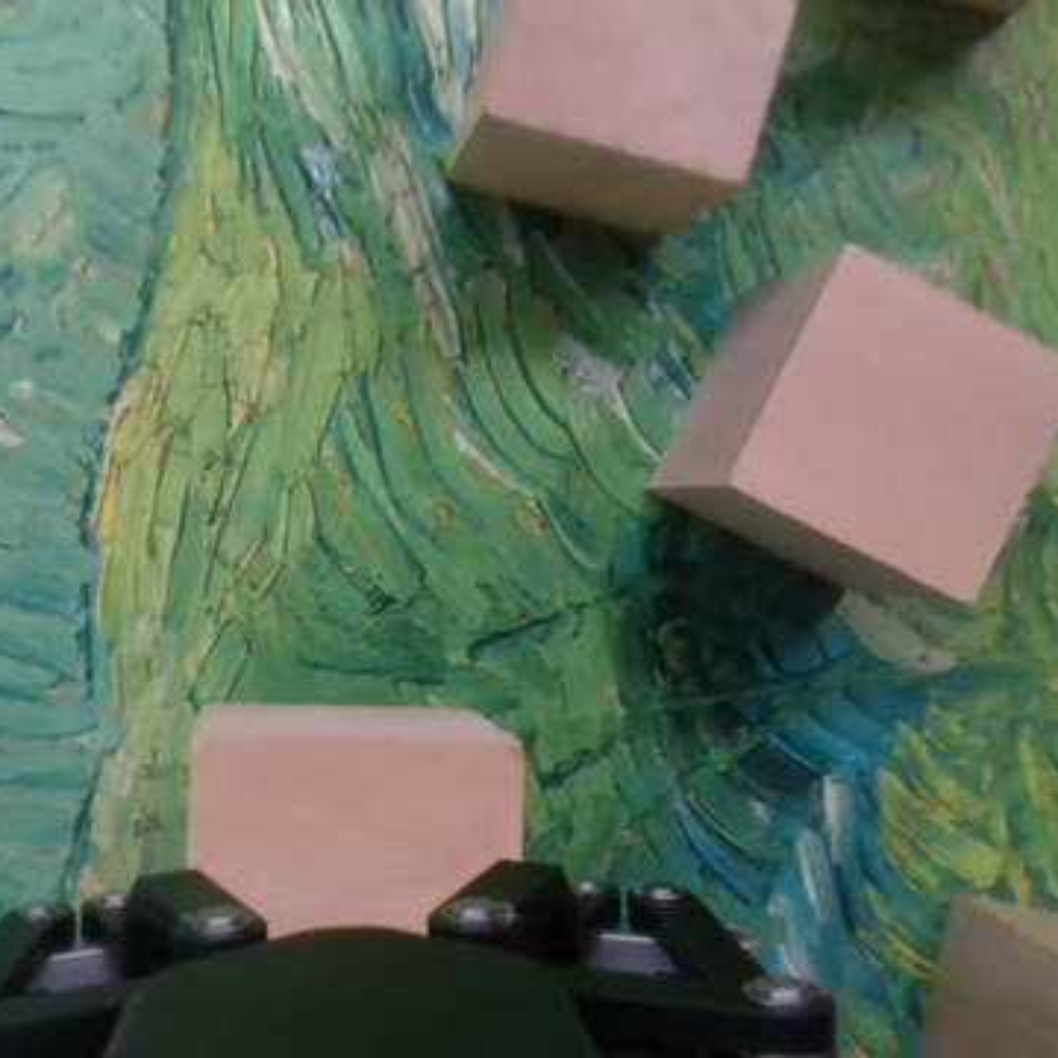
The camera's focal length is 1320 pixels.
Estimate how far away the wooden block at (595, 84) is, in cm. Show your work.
Actual size ~ 6.0 cm
Endpoints: (485, 55), (760, 129)
Size in pixels = sqrt((760 - 485)**2 + (129 - 55)**2) = 285 px
Distance from the camera = focal length * actual size / size in pixels = 1320 * 6.0 / 285 = 27.8 cm
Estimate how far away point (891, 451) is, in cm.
28.5
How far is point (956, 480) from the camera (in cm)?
28.6
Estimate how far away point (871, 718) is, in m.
0.345
